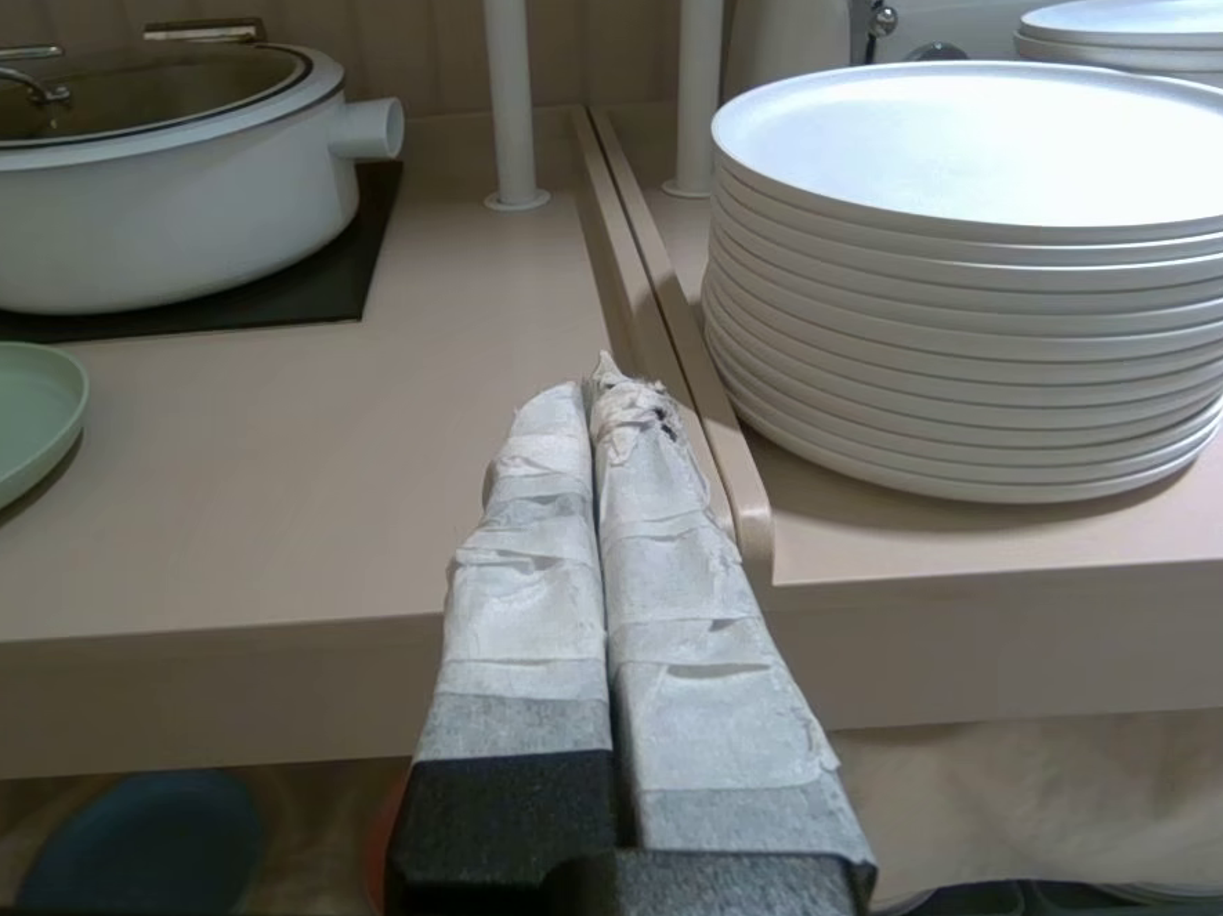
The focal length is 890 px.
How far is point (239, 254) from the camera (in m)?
0.592
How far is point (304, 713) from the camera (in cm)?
35.8
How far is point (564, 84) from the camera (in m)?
0.875
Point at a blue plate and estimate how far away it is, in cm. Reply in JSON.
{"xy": [152, 854], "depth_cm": 72.3}
